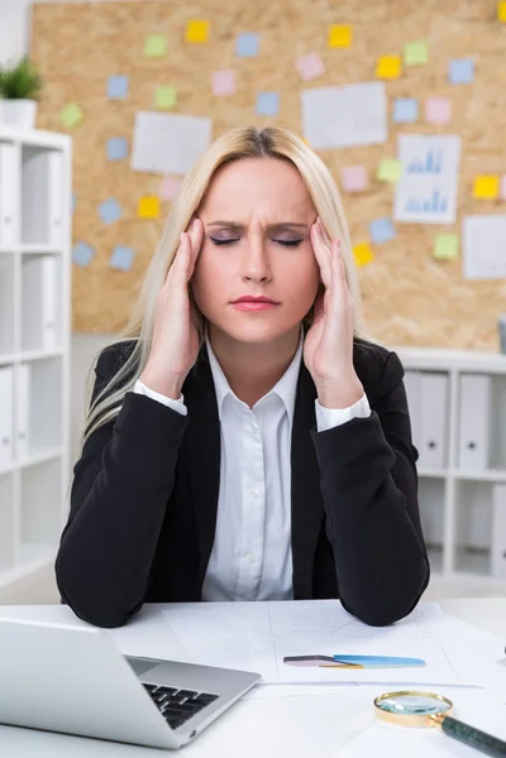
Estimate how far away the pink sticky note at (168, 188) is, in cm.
415.6
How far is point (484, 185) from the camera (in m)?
3.857
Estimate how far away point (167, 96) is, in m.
4.137
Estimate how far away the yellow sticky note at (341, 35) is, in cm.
395.0
